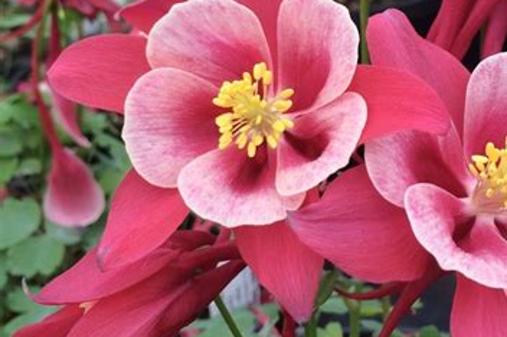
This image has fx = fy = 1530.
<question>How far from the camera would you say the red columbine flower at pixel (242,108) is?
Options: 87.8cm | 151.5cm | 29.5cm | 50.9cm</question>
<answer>29.5cm</answer>
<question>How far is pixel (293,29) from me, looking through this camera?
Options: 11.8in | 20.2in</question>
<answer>11.8in</answer>
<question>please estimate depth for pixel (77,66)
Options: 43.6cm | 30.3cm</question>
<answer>30.3cm</answer>
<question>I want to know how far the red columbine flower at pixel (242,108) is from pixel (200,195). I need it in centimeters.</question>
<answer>2.0cm.</answer>
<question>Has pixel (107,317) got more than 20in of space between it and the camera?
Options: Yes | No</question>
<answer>No</answer>
